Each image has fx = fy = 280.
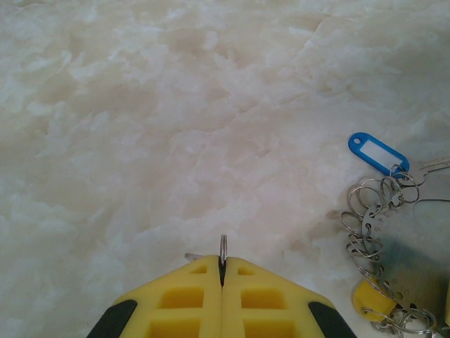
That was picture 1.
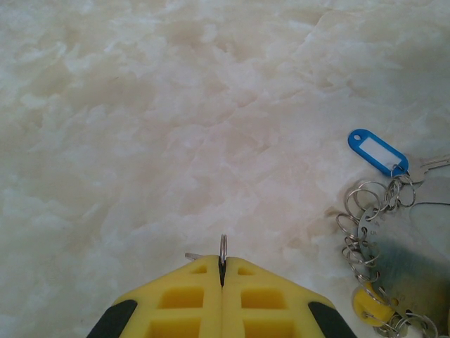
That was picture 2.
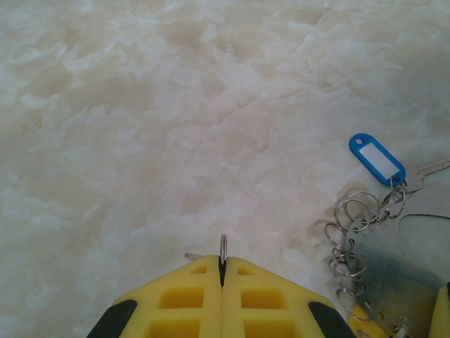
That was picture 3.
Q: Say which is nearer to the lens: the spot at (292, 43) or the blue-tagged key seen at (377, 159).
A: blue-tagged key seen at (377, 159)
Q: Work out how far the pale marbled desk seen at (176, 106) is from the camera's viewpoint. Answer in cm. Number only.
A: 23.8
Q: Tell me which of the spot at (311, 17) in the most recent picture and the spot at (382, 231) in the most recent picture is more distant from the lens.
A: spot at (311, 17) in the most recent picture
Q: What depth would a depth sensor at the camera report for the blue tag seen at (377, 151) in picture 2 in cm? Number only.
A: 21.6
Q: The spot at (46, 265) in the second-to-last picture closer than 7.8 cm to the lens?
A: Nope.
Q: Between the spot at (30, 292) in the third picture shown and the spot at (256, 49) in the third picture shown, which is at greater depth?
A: spot at (256, 49) in the third picture shown
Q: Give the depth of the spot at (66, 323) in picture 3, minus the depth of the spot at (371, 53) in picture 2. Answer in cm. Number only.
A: -8.3
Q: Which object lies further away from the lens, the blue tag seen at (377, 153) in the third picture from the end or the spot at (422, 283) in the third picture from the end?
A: blue tag seen at (377, 153) in the third picture from the end
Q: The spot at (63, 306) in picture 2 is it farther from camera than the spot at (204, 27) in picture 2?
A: Nope.
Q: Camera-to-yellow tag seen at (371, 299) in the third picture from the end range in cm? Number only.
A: 17.7
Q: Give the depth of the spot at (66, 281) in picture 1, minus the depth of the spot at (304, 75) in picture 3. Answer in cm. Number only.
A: -5.9
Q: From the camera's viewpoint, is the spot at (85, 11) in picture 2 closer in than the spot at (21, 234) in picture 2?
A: Nope.
